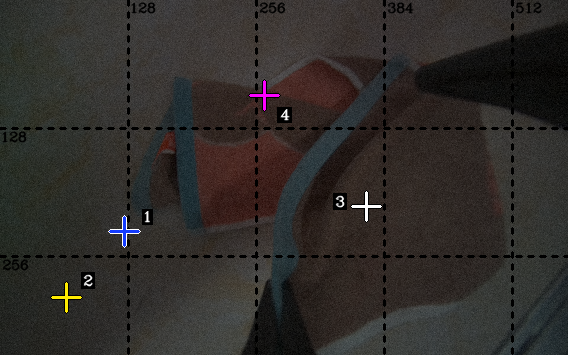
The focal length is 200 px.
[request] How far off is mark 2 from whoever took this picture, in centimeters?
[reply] Approx. 16.2 centimeters.
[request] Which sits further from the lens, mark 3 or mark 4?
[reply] Mark 4.
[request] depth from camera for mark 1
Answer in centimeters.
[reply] Approx. 16.8 centimeters.
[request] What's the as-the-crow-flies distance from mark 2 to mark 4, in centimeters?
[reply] Approx. 22.5 centimeters.
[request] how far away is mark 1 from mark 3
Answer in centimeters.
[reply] Approx. 19.3 centimeters.
